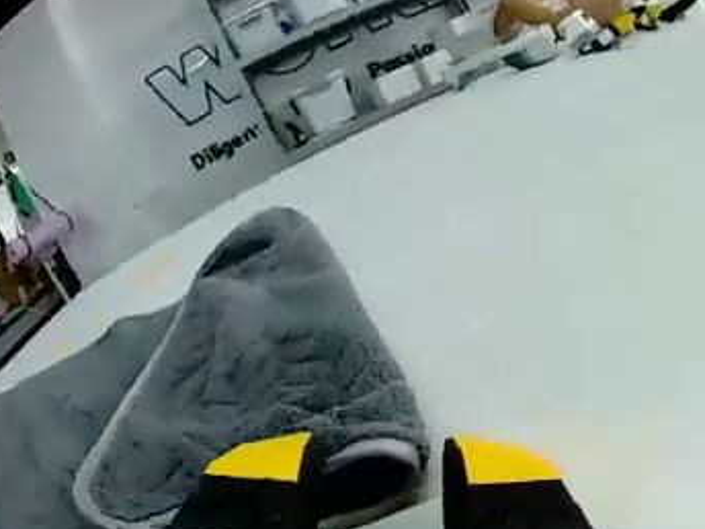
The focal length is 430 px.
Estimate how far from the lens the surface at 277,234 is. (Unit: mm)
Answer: The depth is 371 mm.
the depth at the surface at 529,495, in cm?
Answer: The depth is 7.3 cm.
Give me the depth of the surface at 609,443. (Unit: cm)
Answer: That's 9.8 cm.
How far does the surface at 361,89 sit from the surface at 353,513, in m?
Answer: Straight line: 2.724 m.
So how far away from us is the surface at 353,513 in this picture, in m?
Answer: Roughly 0.124 m.
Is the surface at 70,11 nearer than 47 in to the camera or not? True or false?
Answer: false
